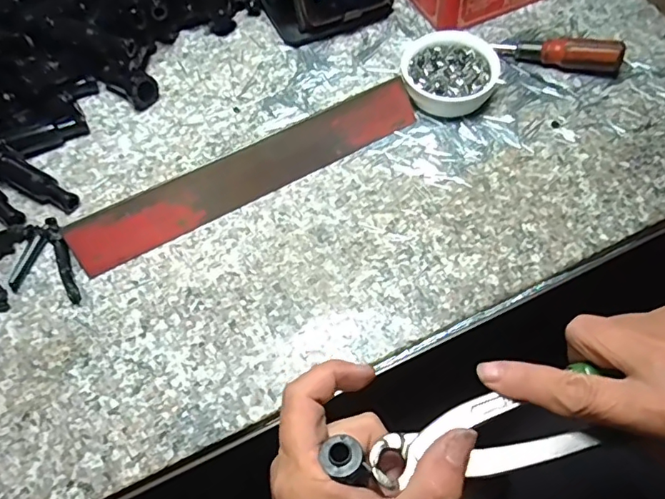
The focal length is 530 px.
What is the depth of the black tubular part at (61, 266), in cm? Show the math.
Opposite edges: (49, 217), (79, 304)
True size ≈ 6.1 cm
Apparent size = √((79 − 49)² + (304 − 217)²) = 92 px
Distance from the camera = focal length × true size ÷ apparent size = 530 × 6.1 ÷ 92 = 35.1 cm
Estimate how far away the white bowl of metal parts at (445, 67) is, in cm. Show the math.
Opposite edges: (399, 72), (501, 72)
True size ≈ 7.9 cm
Apparent size = 501 − 399 = 102 px
Distance from the camera = focal length × true size ÷ apparent size = 530 × 7.9 ÷ 102 = 41.0 cm
